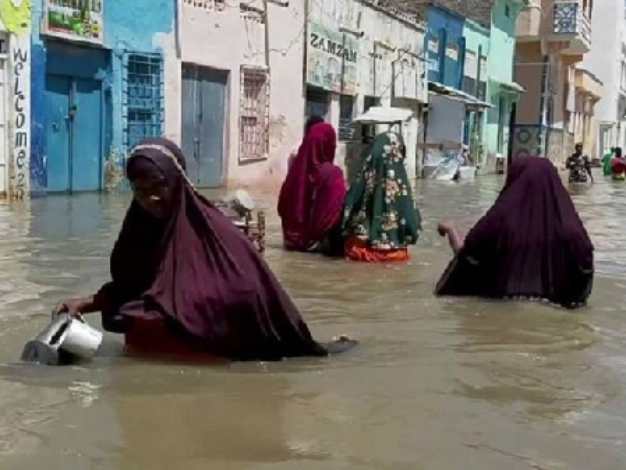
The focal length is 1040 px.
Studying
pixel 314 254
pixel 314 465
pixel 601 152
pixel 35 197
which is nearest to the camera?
pixel 314 465

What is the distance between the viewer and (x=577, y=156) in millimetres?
28541

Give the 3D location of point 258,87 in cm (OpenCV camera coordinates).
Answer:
(-104, -282, 1986)

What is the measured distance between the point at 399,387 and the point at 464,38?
98.9ft

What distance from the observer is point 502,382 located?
4.45 m

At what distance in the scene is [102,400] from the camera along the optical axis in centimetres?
387

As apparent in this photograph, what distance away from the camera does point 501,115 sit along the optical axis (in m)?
39.5

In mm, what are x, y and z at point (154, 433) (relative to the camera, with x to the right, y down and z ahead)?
(-536, 668, 3505)

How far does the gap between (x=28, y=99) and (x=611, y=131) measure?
60.0 meters

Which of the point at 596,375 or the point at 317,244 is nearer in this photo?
the point at 596,375

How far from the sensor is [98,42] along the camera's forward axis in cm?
1525

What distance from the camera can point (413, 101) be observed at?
28145 mm

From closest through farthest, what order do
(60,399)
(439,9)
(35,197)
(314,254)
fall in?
1. (60,399)
2. (314,254)
3. (35,197)
4. (439,9)

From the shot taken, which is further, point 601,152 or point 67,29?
point 601,152

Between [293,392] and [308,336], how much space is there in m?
0.49

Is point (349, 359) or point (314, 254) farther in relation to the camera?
point (314, 254)

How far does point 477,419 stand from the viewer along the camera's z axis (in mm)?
3842

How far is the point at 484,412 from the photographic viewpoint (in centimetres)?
394

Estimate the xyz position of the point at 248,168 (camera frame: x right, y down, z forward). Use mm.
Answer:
(-1199, -1250, 19447)

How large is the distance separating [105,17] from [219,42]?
3.07m

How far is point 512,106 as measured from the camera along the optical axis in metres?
42.8

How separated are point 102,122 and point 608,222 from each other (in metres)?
7.67

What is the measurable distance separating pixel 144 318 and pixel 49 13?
35.3 ft
